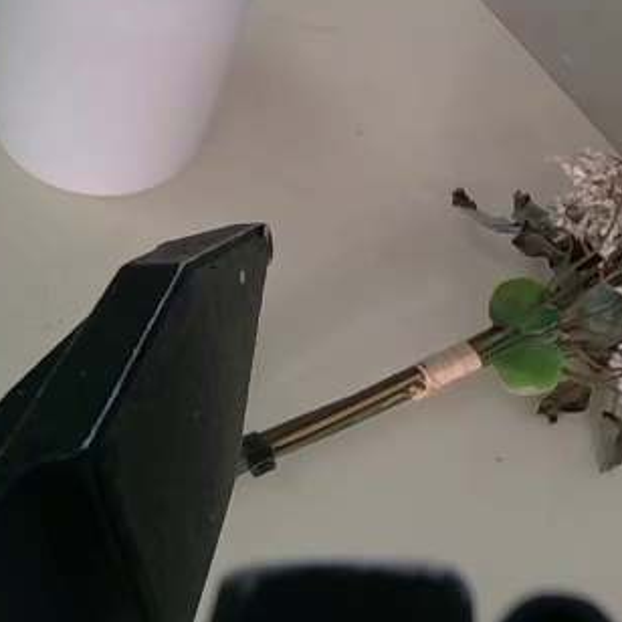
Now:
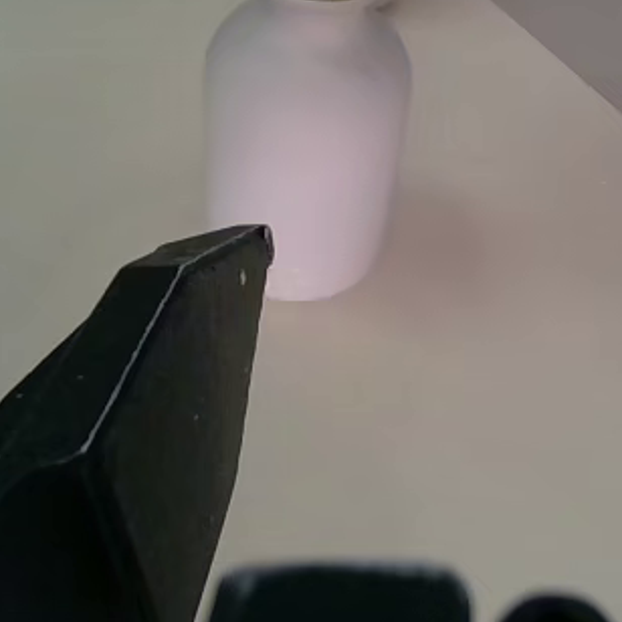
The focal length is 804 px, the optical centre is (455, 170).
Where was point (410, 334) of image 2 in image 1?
hidden
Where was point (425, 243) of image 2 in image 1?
[251, 127]
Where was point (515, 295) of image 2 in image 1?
[349, 189]
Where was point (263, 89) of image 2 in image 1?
out of view
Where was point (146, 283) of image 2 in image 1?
on the gripper
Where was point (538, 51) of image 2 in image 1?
out of view
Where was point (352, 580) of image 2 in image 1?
on the gripper
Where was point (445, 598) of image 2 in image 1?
on the gripper
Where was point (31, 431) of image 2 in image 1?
on the gripper
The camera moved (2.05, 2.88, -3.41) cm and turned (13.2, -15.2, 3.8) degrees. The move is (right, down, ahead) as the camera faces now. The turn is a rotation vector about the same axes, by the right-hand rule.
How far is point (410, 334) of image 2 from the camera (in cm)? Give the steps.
Match in image 1: hidden, so can't triangulate
Depth by eye ≈ 33.5 cm
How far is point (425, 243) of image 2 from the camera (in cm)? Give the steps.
Match in image 1: (251, 127)
Lens distortion: small
Without the rotation = (251, 127) rotated by (-13.2, 15.2, -3.8) degrees = (472, 320)
Shift in y = 320 − 243 = 77 px
Pixels from centre = 320 − 170 = 150 px
Depth = (focal length × move down − pixels from centre × move ahead) / shift = (804 × 2.88 − 150 × (-3.41)) / 77 = (2315.52 − (-511.5)) / 77 = 2827.02 / 77 = 36.7 cm
